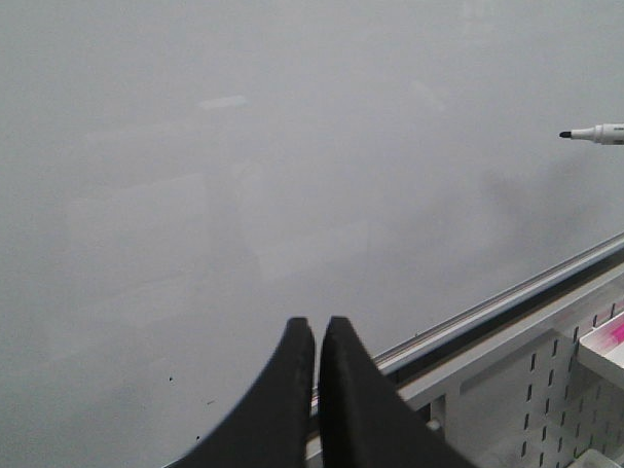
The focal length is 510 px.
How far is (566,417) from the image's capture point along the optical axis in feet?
2.175

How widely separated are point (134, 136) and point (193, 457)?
0.219 meters

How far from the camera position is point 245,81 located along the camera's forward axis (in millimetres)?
279

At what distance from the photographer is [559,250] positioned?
0.514 metres

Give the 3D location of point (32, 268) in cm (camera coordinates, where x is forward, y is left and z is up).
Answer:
(25.0, 13.5, -1.7)

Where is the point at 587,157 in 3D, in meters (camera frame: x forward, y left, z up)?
(0.492, -0.268, 0.074)

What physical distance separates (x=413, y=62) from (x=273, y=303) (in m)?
0.188

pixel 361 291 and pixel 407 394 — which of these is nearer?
pixel 361 291

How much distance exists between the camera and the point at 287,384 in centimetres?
8.4

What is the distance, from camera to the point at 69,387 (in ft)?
0.916

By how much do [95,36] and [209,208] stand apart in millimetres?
104

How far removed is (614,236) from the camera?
1.872ft

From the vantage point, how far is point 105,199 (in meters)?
0.258

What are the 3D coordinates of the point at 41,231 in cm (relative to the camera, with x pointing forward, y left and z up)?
(24.7, 13.0, 0.1)

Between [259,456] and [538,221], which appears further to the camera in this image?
[538,221]

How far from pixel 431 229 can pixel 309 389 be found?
0.328 meters

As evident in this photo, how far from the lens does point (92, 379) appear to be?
28.5 cm

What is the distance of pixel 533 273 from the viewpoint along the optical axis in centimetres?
49.9

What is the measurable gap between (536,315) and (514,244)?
111mm

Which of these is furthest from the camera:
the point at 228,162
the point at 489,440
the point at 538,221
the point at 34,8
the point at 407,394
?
the point at 489,440

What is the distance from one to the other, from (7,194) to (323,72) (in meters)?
0.180

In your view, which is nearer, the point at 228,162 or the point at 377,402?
the point at 377,402

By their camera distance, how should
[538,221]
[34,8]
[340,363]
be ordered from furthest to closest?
[538,221] > [34,8] > [340,363]
